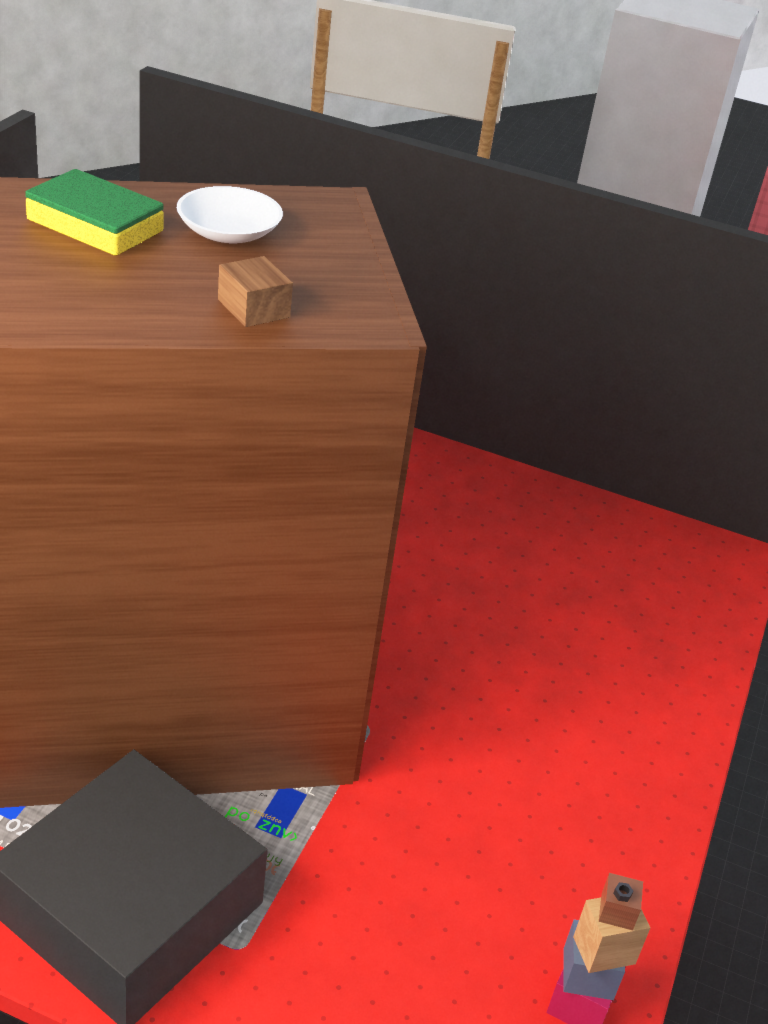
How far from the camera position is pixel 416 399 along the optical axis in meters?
1.027

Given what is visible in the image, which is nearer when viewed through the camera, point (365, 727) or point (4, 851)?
point (4, 851)

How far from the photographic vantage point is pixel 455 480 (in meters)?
1.724

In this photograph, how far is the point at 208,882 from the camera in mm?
1104

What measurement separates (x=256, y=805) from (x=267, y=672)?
6.54 inches

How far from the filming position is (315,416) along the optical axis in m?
1.015

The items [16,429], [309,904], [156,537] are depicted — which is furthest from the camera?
[309,904]

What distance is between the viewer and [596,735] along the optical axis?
4.582ft

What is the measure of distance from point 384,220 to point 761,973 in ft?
4.146

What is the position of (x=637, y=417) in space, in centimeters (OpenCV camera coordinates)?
(32.2, -12.0, 166.6)

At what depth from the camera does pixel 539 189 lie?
154.8 centimetres

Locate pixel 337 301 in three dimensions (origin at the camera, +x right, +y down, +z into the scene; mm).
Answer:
(-37, -166, 1036)

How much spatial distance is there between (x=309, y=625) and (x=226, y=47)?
3156 millimetres

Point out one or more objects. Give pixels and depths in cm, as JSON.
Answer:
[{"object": "bowl", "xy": [229, 213], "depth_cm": 112.4}]

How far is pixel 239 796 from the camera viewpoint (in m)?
1.278

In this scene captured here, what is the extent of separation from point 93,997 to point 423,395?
3.062ft

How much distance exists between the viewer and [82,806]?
1.150 metres

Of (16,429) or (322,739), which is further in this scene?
(322,739)
